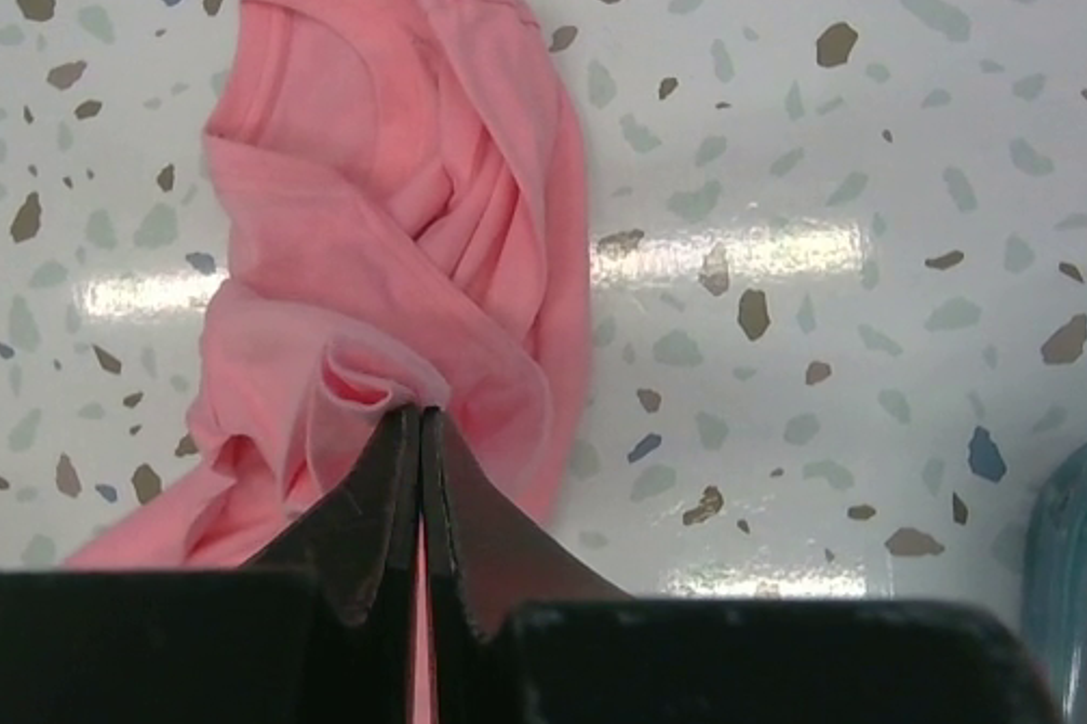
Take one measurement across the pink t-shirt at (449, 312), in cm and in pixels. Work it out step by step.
Actual size: about 15.9 cm
Edge pixels: (229, 245), (588, 354)
Apparent size = sqrt((588 - 229)^2 + (354 - 245)^2) = 375 px
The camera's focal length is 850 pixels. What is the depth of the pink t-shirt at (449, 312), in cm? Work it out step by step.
Distance = focal length * actual size / apparent size = 850 * 15.9 / 375 = 36.0 cm
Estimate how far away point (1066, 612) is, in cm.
25.4
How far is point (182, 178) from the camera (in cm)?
38.8
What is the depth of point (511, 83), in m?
0.33
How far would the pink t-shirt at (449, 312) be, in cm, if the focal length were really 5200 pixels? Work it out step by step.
Distance = focal length * actual size / apparent size = 5200 * 15.9 / 375 = 220.5 cm
